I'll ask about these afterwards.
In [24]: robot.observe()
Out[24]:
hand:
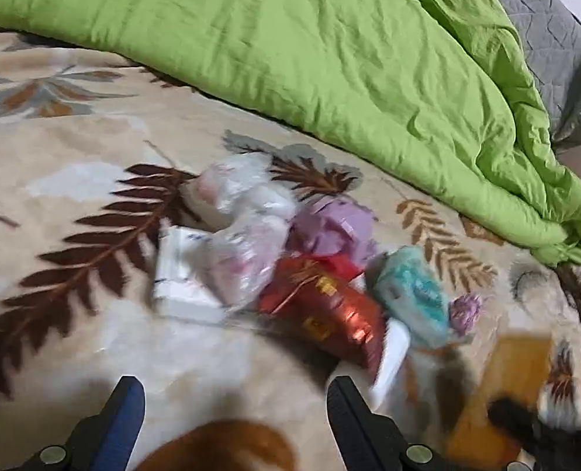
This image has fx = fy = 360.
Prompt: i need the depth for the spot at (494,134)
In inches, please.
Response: About 21.8 in.

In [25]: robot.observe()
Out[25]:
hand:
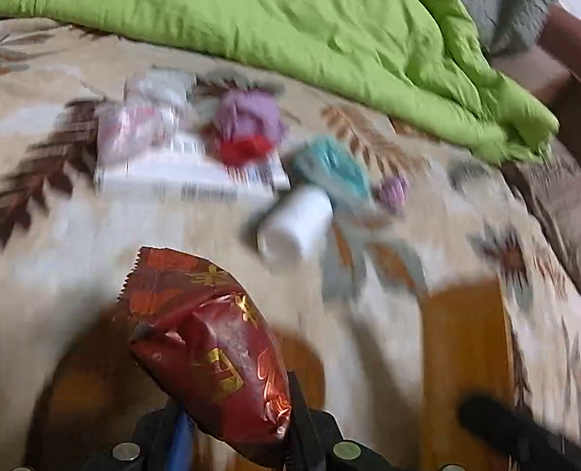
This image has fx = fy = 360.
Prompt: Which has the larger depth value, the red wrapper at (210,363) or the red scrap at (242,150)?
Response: It's the red scrap.

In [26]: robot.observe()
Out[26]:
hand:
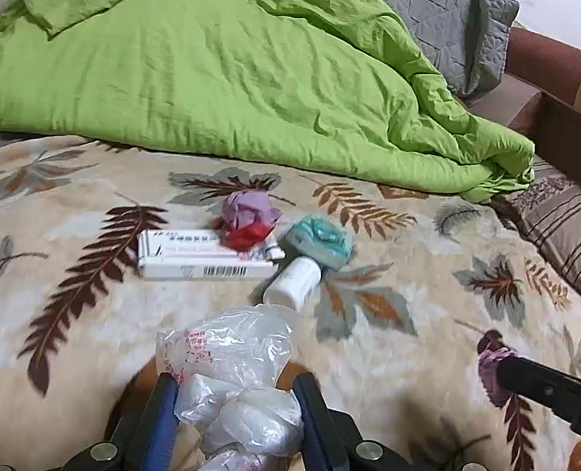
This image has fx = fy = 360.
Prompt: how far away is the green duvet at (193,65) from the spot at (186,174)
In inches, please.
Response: The distance is about 8.2 in.

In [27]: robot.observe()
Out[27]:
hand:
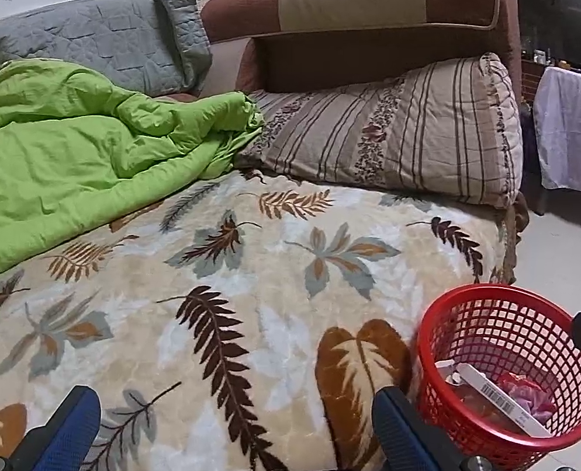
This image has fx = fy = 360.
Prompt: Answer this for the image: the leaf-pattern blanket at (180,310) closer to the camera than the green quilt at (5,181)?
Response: Yes

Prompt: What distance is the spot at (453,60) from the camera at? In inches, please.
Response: The camera is 25.4 in from the spot at (453,60).

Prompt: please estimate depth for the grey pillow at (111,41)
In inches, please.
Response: The depth is 32.0 in.

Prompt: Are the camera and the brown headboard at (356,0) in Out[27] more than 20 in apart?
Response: Yes

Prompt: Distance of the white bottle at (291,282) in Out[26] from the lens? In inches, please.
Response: Looks like 10.6 in.

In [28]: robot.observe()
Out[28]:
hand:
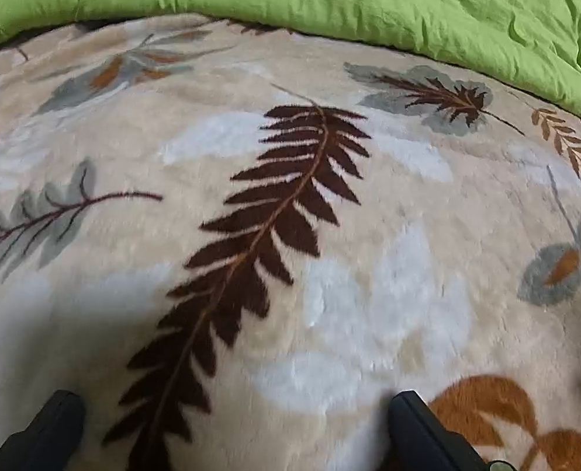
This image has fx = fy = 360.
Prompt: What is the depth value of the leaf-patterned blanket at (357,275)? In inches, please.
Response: The depth is 5.5 in.

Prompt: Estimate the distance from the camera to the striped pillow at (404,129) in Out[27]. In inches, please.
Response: Looks like 24.9 in.

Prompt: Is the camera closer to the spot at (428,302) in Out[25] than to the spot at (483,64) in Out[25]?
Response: Yes

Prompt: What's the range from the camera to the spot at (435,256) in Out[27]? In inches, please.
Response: Looks like 17.3 in.

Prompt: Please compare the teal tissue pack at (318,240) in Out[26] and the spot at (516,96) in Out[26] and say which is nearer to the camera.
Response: The teal tissue pack at (318,240) in Out[26] is in front.

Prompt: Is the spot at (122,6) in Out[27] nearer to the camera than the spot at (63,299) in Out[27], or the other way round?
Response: The spot at (63,299) in Out[27].

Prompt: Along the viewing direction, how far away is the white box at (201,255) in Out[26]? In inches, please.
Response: About 11.4 in.

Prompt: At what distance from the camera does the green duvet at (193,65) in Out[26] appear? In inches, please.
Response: 20.3 in, roughly.

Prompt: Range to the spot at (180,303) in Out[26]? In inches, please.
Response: Around 10.0 in.

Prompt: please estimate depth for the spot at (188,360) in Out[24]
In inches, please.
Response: Estimated at 5.9 in.

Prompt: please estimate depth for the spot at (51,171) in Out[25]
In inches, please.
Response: It's 7.0 in away.

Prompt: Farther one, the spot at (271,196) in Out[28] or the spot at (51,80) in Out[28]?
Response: The spot at (51,80) in Out[28] is the more distant one.

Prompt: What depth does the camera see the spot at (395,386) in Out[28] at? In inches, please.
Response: Approximately 4.3 in.

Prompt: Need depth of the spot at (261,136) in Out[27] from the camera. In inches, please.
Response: Looks like 31.8 in.

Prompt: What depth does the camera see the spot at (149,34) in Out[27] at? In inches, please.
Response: Roughly 35.0 in.

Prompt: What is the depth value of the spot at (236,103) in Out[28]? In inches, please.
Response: Approximately 8.0 in.

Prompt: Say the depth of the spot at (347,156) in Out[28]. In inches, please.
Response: Approximately 7.4 in.

